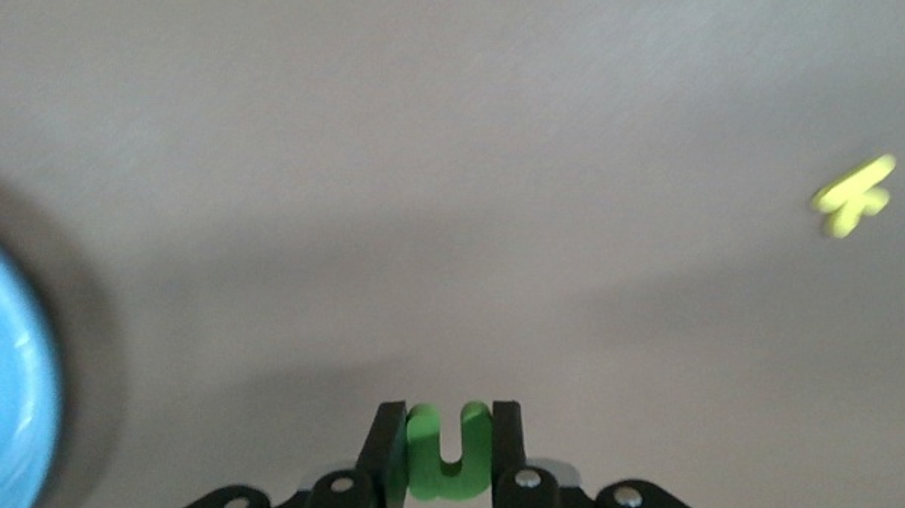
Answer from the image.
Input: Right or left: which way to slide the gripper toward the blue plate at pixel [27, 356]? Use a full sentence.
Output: Measured against the claw, the blue plate at pixel [27, 356] lies left.
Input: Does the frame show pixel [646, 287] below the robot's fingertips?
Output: No.
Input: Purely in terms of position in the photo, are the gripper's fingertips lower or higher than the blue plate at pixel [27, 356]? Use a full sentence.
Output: The gripper's fingertips are lower in the photo.
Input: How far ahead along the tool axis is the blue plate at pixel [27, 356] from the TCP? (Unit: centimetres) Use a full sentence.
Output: To be level with the blue plate at pixel [27, 356], the gripper must still advance 8.8 cm.
